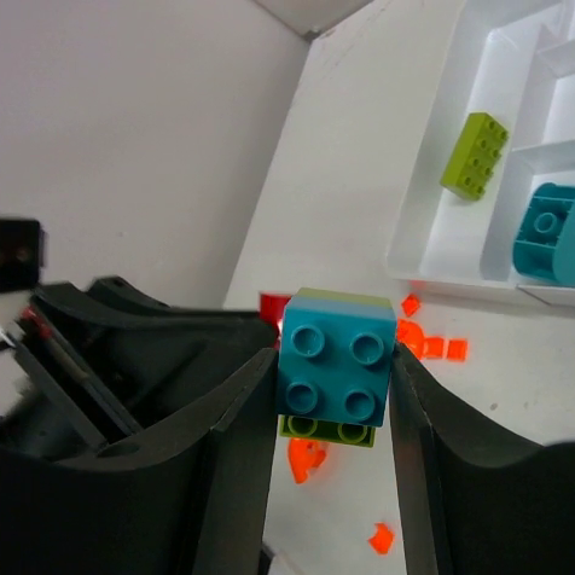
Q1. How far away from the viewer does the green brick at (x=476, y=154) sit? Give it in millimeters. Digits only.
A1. 380

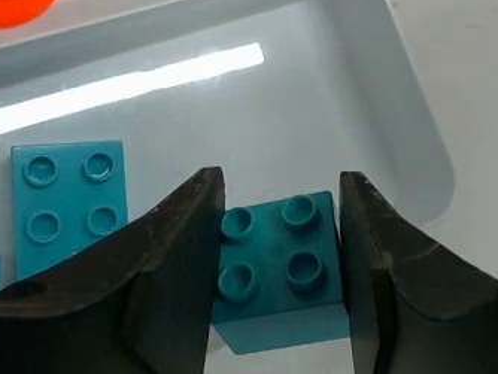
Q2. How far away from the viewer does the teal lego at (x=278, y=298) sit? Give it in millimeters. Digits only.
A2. 128

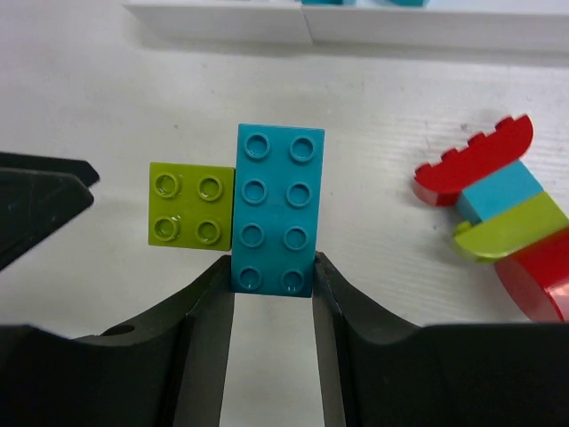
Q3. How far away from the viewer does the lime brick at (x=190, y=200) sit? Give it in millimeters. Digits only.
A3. 129

